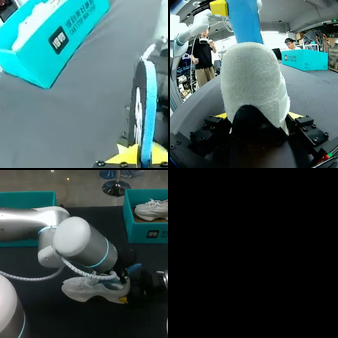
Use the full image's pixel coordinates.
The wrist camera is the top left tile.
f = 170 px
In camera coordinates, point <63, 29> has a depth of 44 cm.
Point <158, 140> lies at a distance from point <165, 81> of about 9 cm.
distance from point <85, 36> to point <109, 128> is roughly 30 cm
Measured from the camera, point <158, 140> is 20 cm away.
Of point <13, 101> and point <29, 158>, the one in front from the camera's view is point <29, 158>.
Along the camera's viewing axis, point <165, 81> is 17 cm out.
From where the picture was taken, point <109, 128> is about 31 cm away.
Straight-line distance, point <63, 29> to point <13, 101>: 26 cm.
